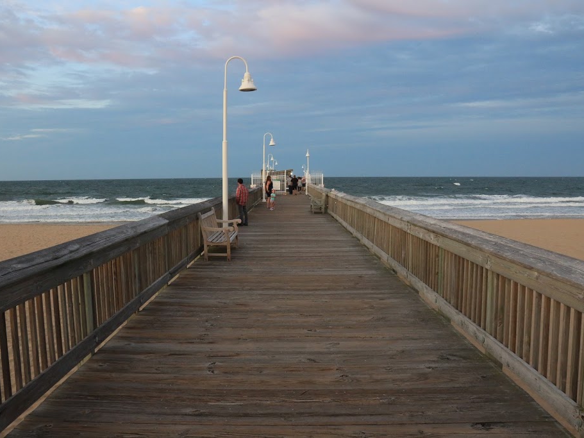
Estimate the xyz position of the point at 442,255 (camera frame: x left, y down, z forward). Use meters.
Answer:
(-1.53, 0.37, 5.01)

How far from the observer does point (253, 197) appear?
21.7 meters

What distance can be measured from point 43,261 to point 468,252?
3.26m

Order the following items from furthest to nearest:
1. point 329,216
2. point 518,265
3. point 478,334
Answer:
point 329,216 > point 478,334 > point 518,265

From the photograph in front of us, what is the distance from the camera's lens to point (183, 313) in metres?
5.10

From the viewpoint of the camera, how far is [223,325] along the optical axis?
4701 mm

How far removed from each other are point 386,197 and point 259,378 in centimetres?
5832

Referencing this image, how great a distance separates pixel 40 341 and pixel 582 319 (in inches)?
130

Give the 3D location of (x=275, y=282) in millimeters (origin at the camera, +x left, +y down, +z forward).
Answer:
(218, 862, 6614)

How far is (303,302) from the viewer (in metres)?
5.59

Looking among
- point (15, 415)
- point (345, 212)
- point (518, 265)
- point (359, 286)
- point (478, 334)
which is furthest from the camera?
point (345, 212)

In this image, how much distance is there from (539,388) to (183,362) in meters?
2.49

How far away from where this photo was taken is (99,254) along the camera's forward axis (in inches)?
155

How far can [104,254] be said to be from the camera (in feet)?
13.2

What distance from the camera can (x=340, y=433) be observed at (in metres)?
2.75

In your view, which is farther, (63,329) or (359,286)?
(359,286)

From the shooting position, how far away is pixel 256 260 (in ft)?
27.3

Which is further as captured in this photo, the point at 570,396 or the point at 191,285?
the point at 191,285

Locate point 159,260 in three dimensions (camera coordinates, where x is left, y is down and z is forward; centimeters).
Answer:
(162, 51, 593)

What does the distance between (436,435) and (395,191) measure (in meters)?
79.4

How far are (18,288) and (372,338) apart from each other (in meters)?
2.86

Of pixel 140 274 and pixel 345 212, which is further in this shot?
pixel 345 212

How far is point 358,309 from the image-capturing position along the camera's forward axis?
5298mm
